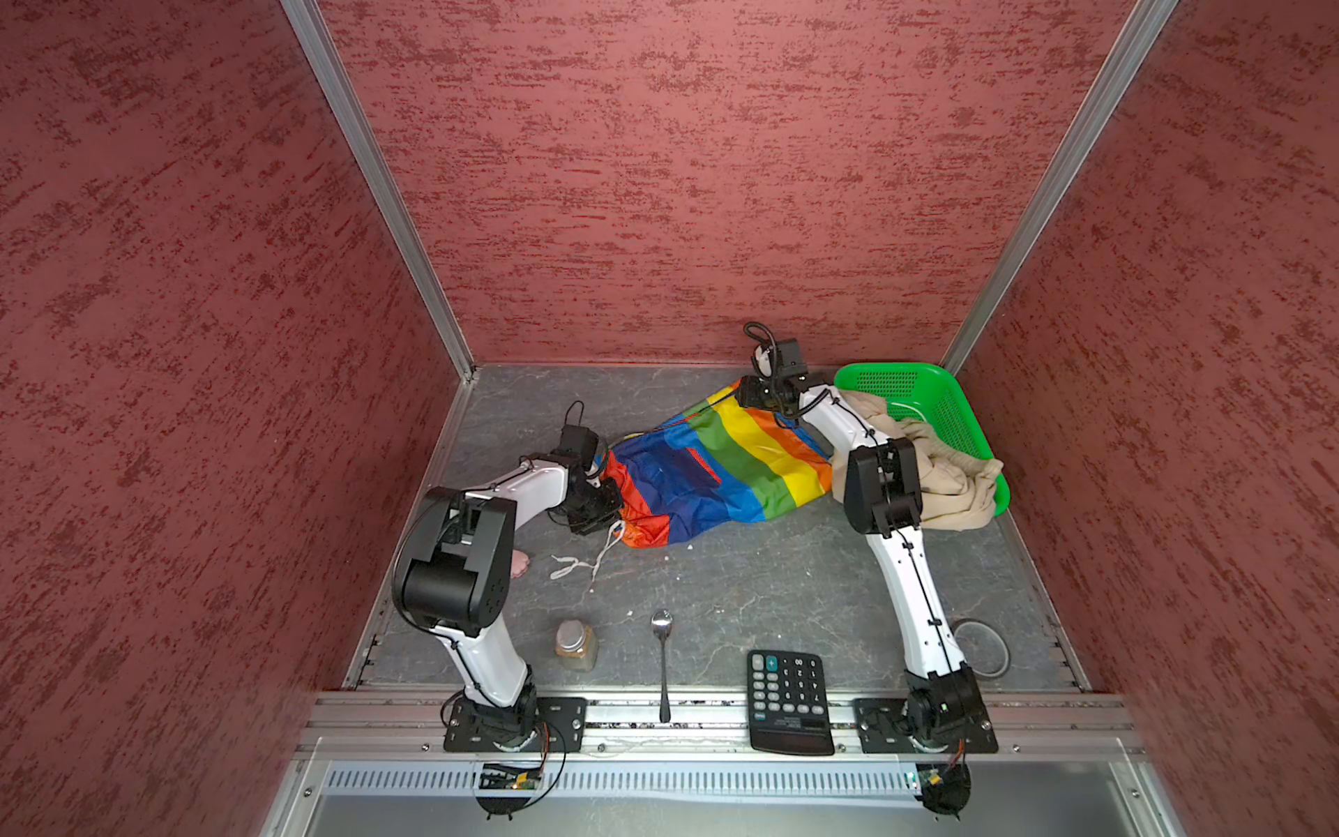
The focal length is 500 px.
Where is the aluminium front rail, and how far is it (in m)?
(1069, 725), 0.773 m
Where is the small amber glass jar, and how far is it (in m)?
(577, 644), 0.724 m
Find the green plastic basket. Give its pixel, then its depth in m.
(927, 393), 1.097 m
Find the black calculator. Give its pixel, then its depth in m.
(789, 704), 0.756 m
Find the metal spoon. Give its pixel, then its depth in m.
(663, 621), 0.842 m
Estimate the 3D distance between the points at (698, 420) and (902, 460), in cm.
49.9
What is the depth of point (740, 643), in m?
0.83
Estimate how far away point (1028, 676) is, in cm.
80.9
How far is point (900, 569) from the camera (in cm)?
69.5
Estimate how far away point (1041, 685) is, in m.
0.80
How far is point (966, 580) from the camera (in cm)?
90.2
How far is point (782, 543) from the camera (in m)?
0.95
